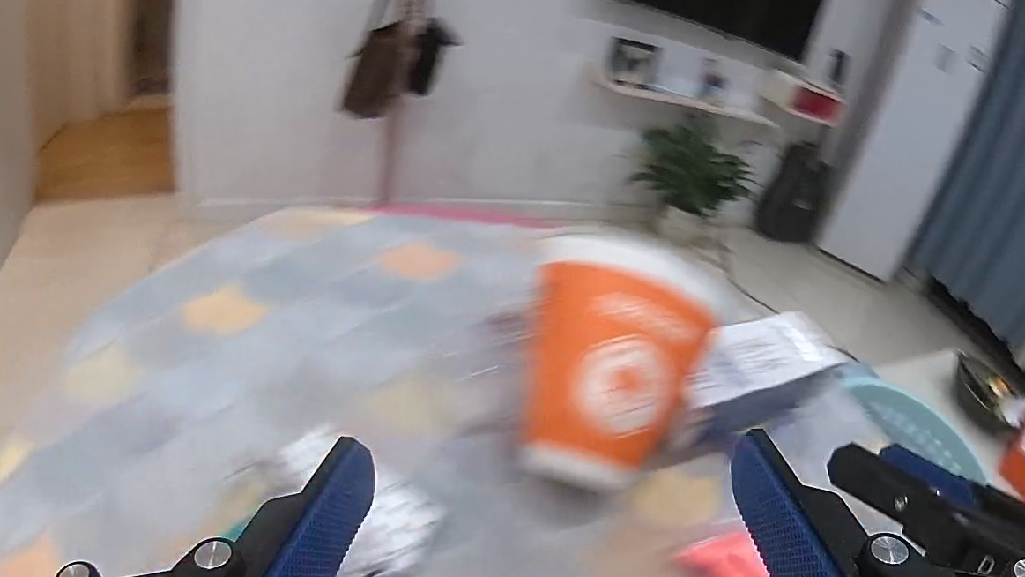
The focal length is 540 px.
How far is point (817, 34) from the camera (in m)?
2.075
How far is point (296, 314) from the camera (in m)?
0.315
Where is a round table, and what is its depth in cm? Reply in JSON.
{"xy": [140, 352], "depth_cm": 25.3}
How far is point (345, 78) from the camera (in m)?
1.513
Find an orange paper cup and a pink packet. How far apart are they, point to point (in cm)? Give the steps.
Orange paper cup: pixel (612, 368), depth ≈ 24.1 cm
Pink packet: pixel (732, 576), depth ≈ 22.1 cm
Difference in the image plane ≈ 11.4 cm
Depth difference = 24.1 - 22.1 = 2.0 cm
Total distance = sqrt(difference in the image plane^2 + depth difference^2) = sqrt(11.4^2 + 2.0^2) = 11.6 cm
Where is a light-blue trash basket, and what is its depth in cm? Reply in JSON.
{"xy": [917, 431], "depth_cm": 55.3}
